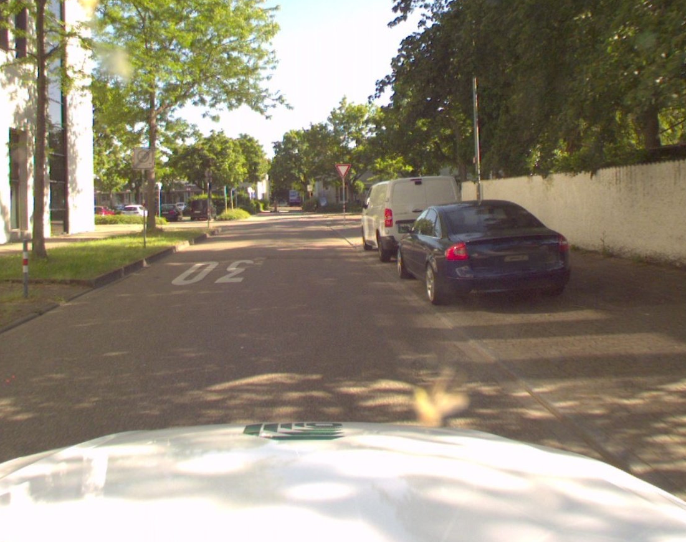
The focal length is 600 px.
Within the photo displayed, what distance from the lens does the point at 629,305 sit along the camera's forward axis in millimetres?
7996

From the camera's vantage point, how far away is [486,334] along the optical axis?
6.94 metres

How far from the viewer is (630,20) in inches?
207

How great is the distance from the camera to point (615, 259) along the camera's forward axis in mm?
12160

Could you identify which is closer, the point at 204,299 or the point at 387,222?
the point at 204,299

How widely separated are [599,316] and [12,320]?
7.53 metres

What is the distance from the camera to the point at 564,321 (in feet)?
24.3

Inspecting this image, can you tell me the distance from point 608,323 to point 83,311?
6916 mm

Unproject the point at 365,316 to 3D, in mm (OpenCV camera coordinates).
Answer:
(251, 553, 8070)

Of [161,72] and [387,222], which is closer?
[387,222]

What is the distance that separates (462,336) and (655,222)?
6.05 meters

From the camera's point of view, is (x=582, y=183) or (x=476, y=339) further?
(x=582, y=183)

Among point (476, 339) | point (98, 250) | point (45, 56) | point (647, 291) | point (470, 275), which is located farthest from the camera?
point (98, 250)

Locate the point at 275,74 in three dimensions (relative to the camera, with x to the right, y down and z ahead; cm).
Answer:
(-306, -861, 2582)

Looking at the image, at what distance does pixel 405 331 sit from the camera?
284 inches

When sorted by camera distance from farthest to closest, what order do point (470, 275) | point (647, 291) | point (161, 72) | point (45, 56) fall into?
point (161, 72) > point (45, 56) > point (647, 291) > point (470, 275)

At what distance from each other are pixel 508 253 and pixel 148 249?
11.1 m

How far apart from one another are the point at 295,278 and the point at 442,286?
3836mm

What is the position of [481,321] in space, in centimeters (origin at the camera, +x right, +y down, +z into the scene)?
(163, 57, 764)

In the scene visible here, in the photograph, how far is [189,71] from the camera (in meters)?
23.7

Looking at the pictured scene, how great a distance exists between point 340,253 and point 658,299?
959 cm

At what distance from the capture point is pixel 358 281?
36.9ft

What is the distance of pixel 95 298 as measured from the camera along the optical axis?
9851mm
